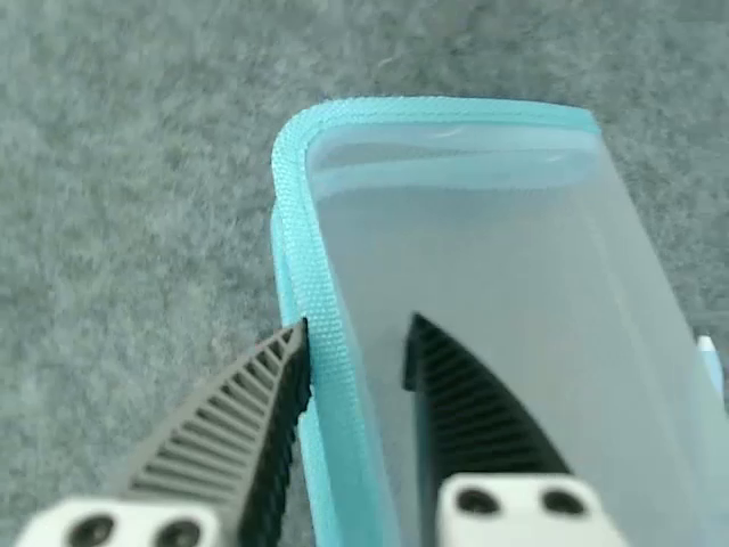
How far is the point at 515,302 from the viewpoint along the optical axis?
0.186m

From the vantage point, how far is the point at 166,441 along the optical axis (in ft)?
0.292

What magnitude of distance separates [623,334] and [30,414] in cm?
21.0

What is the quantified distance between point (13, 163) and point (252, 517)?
14.8 cm

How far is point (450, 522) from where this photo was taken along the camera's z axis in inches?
2.77

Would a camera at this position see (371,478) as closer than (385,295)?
Yes

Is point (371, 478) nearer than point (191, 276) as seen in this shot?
Yes

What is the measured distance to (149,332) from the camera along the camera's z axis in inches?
6.78

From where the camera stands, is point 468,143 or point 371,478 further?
point 468,143

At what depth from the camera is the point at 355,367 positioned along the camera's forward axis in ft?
0.432

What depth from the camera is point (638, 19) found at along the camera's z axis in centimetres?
20.3

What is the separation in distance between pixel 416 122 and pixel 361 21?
0.150 feet

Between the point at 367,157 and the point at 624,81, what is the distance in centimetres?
11.2

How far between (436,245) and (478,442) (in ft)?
0.328

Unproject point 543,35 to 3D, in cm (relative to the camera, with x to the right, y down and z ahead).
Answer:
(6.8, -9.1, 19.4)

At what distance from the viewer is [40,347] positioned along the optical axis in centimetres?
16.7

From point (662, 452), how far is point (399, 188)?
5.49 inches

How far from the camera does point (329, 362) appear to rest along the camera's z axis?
130 mm

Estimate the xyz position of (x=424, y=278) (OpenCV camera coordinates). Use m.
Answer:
(0.021, 0.001, 0.179)

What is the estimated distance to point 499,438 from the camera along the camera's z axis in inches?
3.59

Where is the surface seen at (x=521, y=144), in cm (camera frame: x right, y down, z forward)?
(5.8, -4.8, 18.8)
